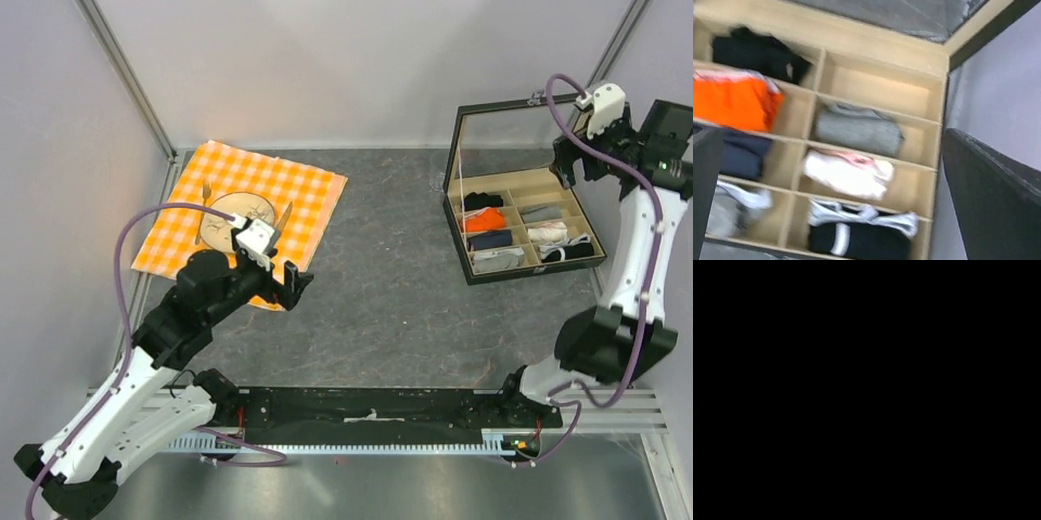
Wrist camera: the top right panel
my fingertips and the open wooden box @ [871, 40]: how far apart?
A: 14.0 inches B: 21.2 inches
A: 14.0 inches
Where's the underwear @ [858, 128] relative to the claw, left or right?
A: right B: left
A: right
how far ahead of the gripper tips is the underwear @ [858, 128] along its axis
A: 7.1 inches B: 5.0 inches
A: 7.1 inches
